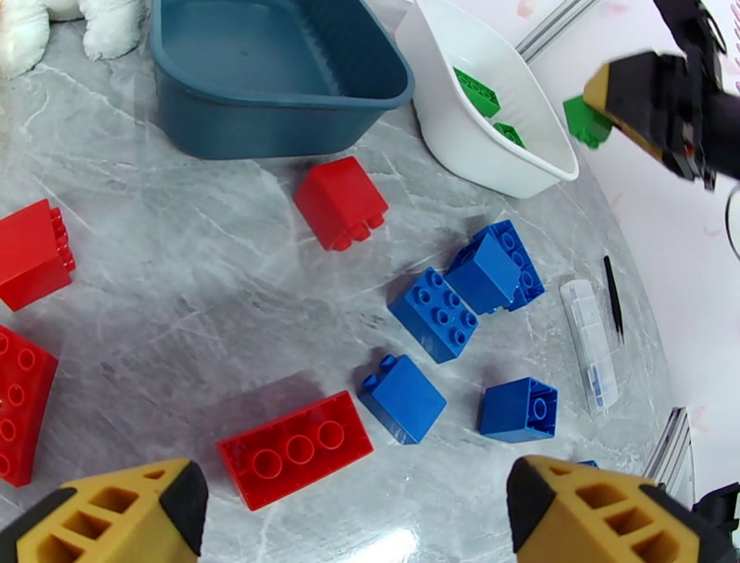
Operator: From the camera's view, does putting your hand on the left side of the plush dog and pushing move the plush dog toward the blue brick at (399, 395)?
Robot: Yes.
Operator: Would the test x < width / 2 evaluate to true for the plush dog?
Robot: Yes.
